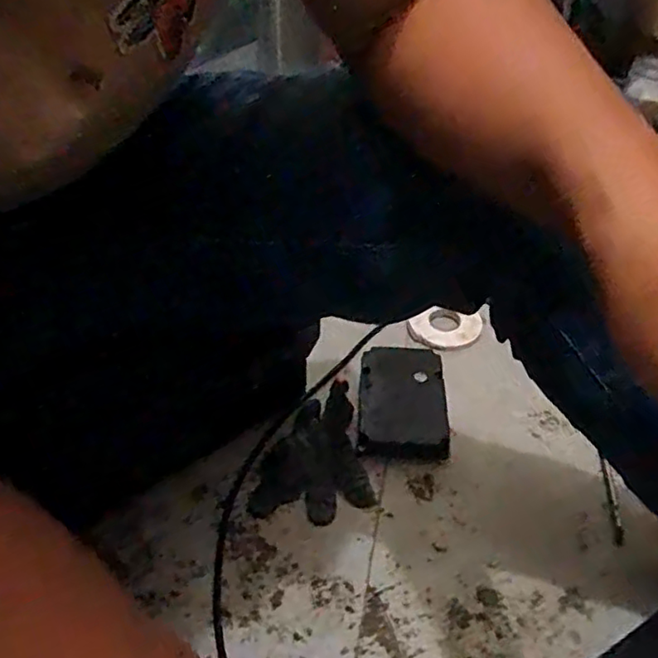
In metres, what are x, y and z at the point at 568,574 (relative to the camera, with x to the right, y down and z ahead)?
(0.218, 0.224, 0.539)

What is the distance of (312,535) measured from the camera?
0.569 metres

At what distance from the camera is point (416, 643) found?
1.621 ft

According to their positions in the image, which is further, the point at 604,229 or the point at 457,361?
the point at 457,361

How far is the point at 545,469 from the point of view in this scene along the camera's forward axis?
0.623 m

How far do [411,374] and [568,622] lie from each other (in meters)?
0.293

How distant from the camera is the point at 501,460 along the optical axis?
63.0 cm

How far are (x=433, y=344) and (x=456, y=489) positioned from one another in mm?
210

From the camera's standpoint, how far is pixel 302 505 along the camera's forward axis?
23.31 inches

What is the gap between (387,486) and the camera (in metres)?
0.608

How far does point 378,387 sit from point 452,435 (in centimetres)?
10.3

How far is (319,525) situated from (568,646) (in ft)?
0.778

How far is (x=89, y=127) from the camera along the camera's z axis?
33.6 cm

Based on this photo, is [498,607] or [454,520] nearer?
[498,607]

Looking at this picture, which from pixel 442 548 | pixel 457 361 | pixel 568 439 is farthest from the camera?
pixel 457 361

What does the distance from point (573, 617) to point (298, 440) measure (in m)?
0.301

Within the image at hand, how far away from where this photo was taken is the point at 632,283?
18.0 centimetres

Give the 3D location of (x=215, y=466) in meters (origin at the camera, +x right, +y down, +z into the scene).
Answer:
(-0.118, 0.144, 0.616)

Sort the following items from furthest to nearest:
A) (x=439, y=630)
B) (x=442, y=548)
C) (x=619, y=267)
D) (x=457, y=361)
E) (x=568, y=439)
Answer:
(x=457, y=361) > (x=568, y=439) > (x=442, y=548) > (x=439, y=630) > (x=619, y=267)

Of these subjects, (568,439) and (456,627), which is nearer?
(456,627)

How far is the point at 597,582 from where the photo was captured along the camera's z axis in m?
0.534

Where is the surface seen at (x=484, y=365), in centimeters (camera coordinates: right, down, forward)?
(19.0, 4.4, 72.4)

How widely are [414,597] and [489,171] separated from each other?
0.392 m
